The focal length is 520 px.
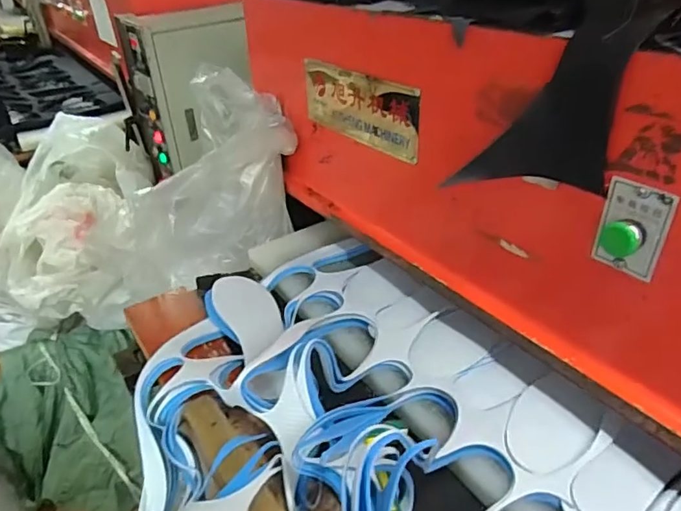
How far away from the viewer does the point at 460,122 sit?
62.6 cm

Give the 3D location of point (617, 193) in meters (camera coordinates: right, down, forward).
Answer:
(0.257, -0.057, 0.495)

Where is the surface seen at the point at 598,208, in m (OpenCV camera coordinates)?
(0.250, -0.045, 0.516)

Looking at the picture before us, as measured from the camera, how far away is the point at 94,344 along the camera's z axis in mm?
1476

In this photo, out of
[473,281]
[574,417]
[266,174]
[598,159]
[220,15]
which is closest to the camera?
[598,159]

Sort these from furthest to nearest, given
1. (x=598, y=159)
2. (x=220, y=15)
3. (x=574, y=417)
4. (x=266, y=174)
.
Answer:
(x=220, y=15) → (x=266, y=174) → (x=574, y=417) → (x=598, y=159)

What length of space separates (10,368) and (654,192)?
5.168 feet

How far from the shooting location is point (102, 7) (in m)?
1.676

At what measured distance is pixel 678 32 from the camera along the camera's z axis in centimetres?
46.2

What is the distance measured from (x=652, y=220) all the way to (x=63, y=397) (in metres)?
1.520

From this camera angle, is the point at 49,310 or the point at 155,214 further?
the point at 49,310

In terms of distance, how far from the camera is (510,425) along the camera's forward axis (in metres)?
0.611

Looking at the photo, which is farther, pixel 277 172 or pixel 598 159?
pixel 277 172

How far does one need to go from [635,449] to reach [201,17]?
119.6 cm

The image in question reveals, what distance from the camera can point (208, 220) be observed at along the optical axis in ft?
2.894

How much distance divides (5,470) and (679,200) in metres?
1.761

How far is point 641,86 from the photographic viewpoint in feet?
1.457

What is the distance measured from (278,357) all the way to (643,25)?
495mm

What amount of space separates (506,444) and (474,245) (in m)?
0.242

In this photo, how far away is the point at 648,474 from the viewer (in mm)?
548

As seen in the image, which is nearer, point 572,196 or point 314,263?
point 572,196

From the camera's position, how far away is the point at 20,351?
1.409 m

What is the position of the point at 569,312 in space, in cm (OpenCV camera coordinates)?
(25.1, 6.3, 58.1)
